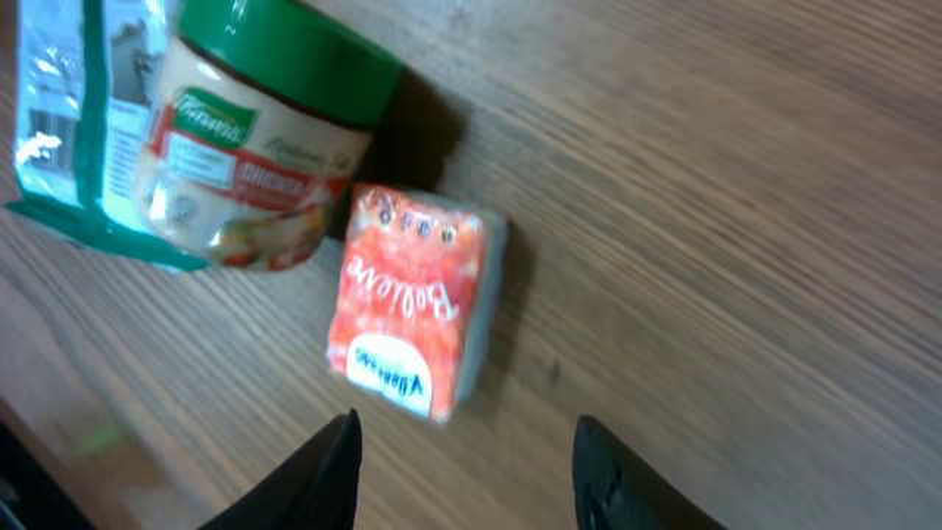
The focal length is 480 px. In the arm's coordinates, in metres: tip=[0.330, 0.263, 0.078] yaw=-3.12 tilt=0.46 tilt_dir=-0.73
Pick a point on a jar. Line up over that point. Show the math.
Jar: at (275, 86)
Where the gripper would land: (547, 333)
Gap right in the picture ≈ -0.066 m
Gap up in the picture ≈ 0.079 m
Picture right, in the arm's axes = (cos(yaw), sin(yaw)) = (cos(-3.12), sin(-3.12)) = (-1.000, -0.022)
Picture up, in the arm's axes = (-sin(yaw), cos(yaw)) = (0.022, -1.000)
Move = gap right · picture right + gap up · picture up = -0.066 · (-1.000, -0.022) + 0.079 · (0.022, -1.000) = (0.068, -0.078) m
Goal = tip + move = (0.330, 0.263) + (0.068, -0.078) = (0.398, 0.185) m
Length of the move = √(0.068² + (-0.078)²) = 0.103 m
Already lined up (within 0.02 m)? 0.103 ≥ 0.02, so no
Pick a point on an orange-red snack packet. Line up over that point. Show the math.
Orange-red snack packet: at (420, 273)
Where the gripper would land: (547, 333)
Gap right in the picture ≈ -0.037 m
Gap up in the picture ≈ 0.024 m
Picture right, in the arm's axes = (cos(yaw), sin(yaw)) = (cos(-3.12), sin(-3.12)) = (-1.000, -0.022)
Picture up, in the arm's axes = (-sin(yaw), cos(yaw)) = (0.022, -1.000)
Move = gap right · picture right + gap up · picture up = -0.037 · (-1.000, -0.022) + 0.024 · (0.022, -1.000) = (0.038, -0.023) m
Goal = tip + move = (0.330, 0.263) + (0.038, -0.023) = (0.368, 0.240) m
Length of the move = √(0.038² + (-0.023)²) = 0.044 m
Already lined up (within 0.02 m)? 0.044 ≥ 0.02, so no
